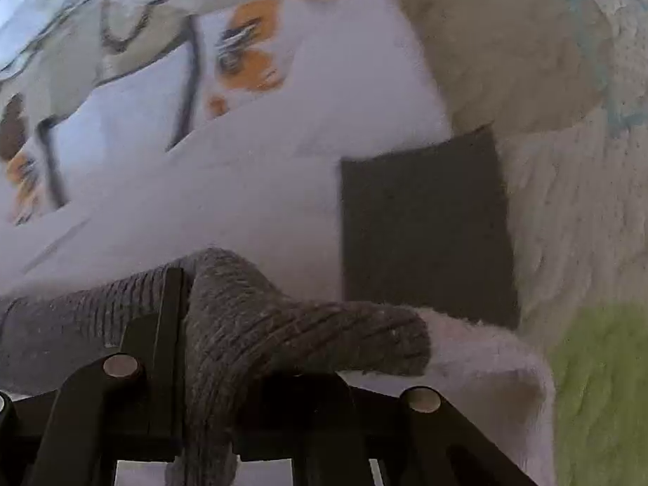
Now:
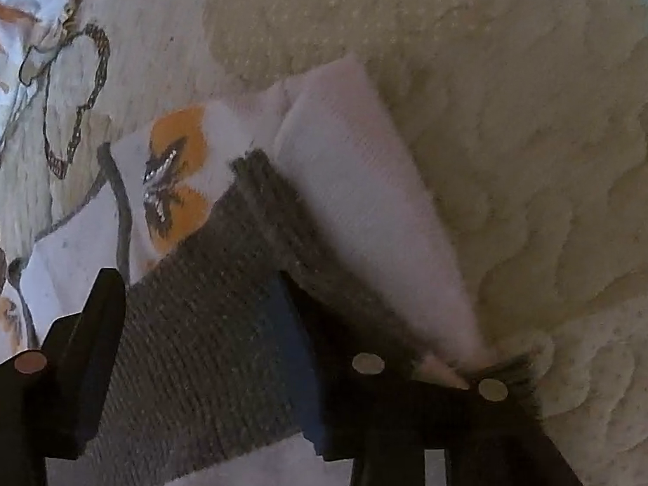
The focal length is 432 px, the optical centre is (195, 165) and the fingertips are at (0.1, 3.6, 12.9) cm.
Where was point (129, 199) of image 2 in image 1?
[203, 55]
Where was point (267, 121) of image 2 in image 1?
[330, 14]
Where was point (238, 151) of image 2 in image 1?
[306, 29]
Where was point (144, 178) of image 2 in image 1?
[218, 42]
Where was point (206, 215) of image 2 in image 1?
[272, 67]
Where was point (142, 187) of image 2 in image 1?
[215, 48]
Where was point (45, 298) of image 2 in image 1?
[88, 137]
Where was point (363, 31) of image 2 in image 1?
out of view
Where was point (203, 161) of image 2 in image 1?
[274, 33]
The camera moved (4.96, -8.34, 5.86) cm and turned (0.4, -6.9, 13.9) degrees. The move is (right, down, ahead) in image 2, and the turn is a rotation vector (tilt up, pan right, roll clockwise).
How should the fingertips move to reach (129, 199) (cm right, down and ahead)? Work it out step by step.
Match in image 1: (203, 55)
Lens distortion: small
Without the rotation = (203, 55) rotated by (-0.4, 6.9, -13.9) degrees = (228, 53)
Parallax in y = 53 - 199 = -146 px
Pixels from centre = 53 - 165 = -112 px
Depth = (focal length * move down - pixels from centre * move ahead) / parallax = (432 * (-8.34) - (-112) * 5.86) / (-146) = (-3602.88 - (-656.32)) / (-146) = -2946.56 / (-146) = 20.2 cm
Right of the camera = (x - centre x) * depth / focal length = (129 - 195) * 20.2 / 432 = -3.1 cm
Down from the camera = (y - centre y) * depth / focal length = (199 - 165) * 20.2 / 432 = 1.6 cm
From the fingertips = (right, down, depth) - fingertips = (-3.1, 1.6, 20.2) - (0.1, 3.6, 12.9) = (-3.2, -2.0, 7.3) cm
If I closed now, would that point be between the fingertips? no
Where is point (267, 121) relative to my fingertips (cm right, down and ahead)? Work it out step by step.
Match in image 1: (330, 14)
Lens distortion: too large to triangulate
Depth: about 14.9 cm
Right of the camera = (x - centre x) * depth / focal length = (267 - 195) * 14.9 / 432 = 2.5 cm
Down from the camera = (y - centre y) * depth / focal length = (121 - 165) * 14.9 / 432 = -1.5 cm
From the fingertips = (right, down, depth) - fingertips = (2.5, -1.5, 14.9) - (0.1, 3.6, 12.9) = (2.4, -5.1, 2.0) cm
If I closed now, would that point be between the fingertips? no
